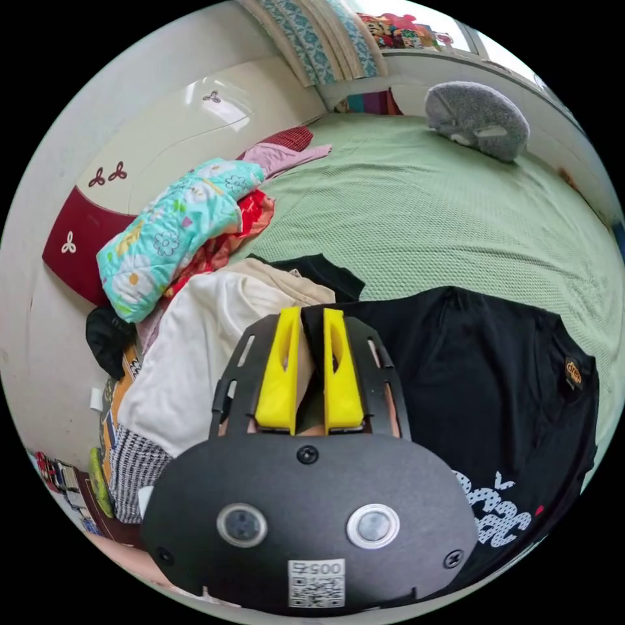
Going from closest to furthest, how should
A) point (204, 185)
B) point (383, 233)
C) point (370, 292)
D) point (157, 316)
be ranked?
point (370, 292) → point (383, 233) → point (204, 185) → point (157, 316)

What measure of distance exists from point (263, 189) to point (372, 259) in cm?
46.4

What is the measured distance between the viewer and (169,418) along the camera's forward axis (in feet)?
0.54

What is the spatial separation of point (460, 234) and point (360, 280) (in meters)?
0.19

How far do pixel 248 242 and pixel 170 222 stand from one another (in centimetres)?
19.1

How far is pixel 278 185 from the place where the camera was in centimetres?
46.9

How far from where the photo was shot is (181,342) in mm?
189

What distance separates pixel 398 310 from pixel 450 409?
5.19 inches

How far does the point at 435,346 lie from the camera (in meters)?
0.18

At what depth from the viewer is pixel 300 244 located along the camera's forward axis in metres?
0.33

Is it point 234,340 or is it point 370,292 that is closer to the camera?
point 234,340

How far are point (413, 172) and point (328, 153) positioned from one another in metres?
0.33

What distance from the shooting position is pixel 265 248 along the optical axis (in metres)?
0.36

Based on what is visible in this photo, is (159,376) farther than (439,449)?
Yes

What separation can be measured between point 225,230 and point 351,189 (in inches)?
11.83

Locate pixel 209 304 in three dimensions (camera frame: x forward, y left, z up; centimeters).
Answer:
(16.8, 10.7, 1.1)

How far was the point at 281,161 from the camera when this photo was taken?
508 millimetres

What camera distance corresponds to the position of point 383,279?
0.23 metres

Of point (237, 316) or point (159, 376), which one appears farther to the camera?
point (159, 376)

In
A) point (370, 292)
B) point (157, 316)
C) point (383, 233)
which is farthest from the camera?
point (157, 316)

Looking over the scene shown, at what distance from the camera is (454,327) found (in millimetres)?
176

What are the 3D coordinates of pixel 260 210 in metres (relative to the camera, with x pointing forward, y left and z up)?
(0.432, 0.145, 0.283)

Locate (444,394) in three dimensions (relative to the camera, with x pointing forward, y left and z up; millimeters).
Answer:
(157, -144, -87)
